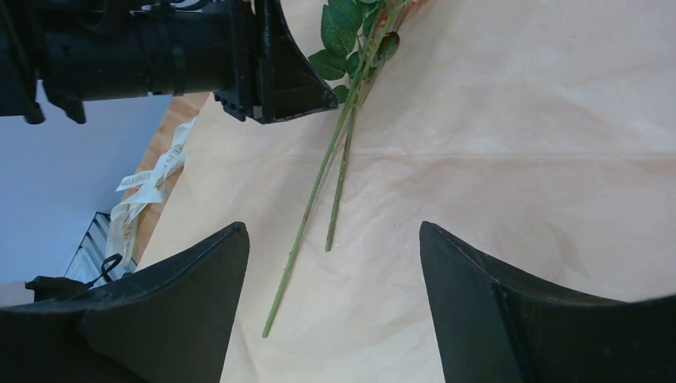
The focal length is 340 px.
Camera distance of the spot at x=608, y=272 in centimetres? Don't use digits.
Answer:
Twenty-two centimetres
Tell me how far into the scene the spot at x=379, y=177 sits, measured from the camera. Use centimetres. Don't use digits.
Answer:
Thirty-three centimetres
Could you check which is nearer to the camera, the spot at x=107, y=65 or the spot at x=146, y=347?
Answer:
The spot at x=146, y=347
